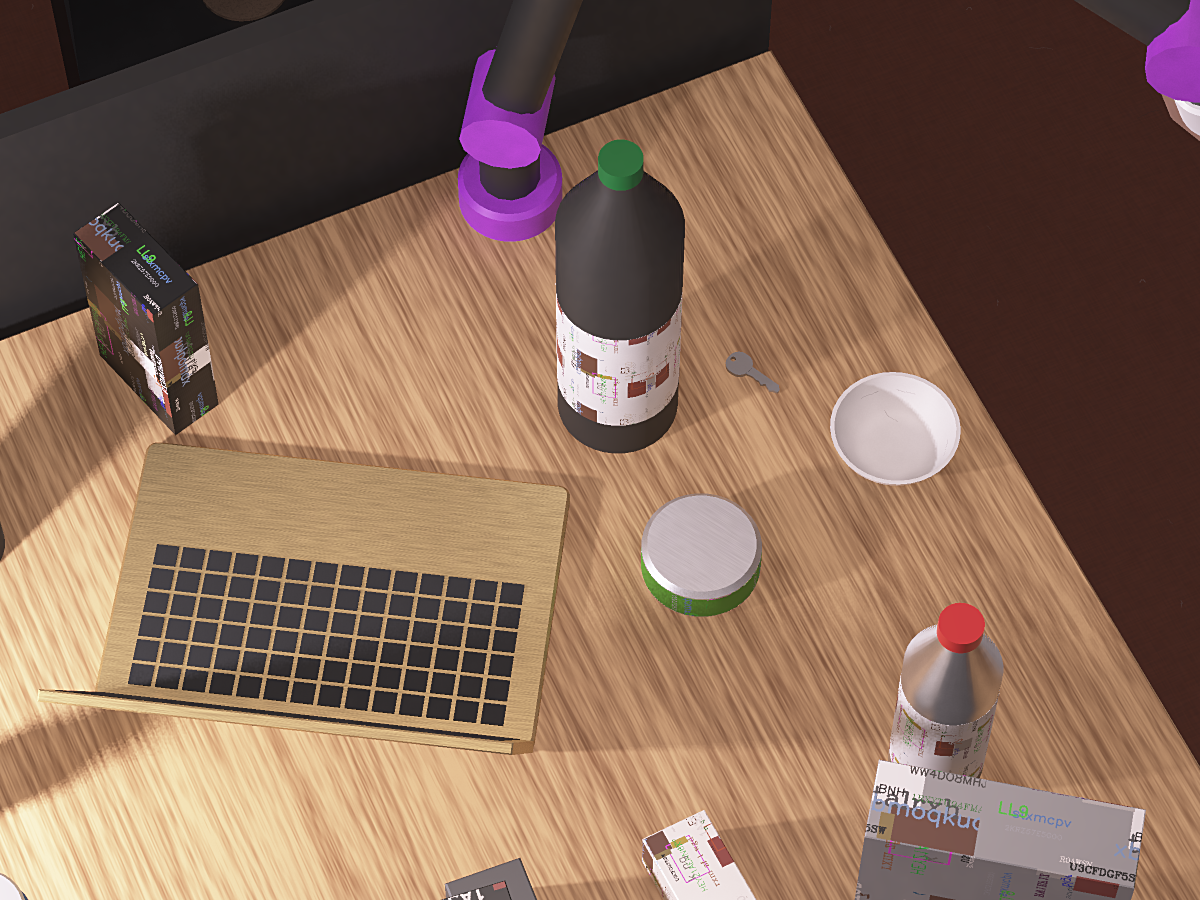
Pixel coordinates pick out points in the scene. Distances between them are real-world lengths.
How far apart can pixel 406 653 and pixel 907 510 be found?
1.233ft

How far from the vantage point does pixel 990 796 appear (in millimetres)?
2282

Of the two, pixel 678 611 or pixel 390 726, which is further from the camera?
pixel 678 611

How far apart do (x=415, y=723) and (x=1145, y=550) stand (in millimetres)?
1296

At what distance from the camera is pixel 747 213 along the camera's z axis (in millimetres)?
2756

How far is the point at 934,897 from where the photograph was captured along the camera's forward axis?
2.324 metres

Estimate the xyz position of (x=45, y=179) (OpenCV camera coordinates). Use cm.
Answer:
(-39.4, -19.2, 260.1)

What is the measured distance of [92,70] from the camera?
3.561 meters

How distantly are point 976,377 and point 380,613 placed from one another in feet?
4.253

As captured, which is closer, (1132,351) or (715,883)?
(715,883)

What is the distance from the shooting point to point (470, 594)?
257.9 centimetres

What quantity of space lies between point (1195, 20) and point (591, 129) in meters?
0.619

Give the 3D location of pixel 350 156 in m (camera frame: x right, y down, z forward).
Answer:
(-0.187, -0.220, 2.744)

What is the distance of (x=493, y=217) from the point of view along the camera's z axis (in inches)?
106.90

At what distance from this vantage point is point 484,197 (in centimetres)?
272.1

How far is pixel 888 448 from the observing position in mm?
2649

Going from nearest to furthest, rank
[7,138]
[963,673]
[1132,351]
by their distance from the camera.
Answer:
[963,673] → [7,138] → [1132,351]
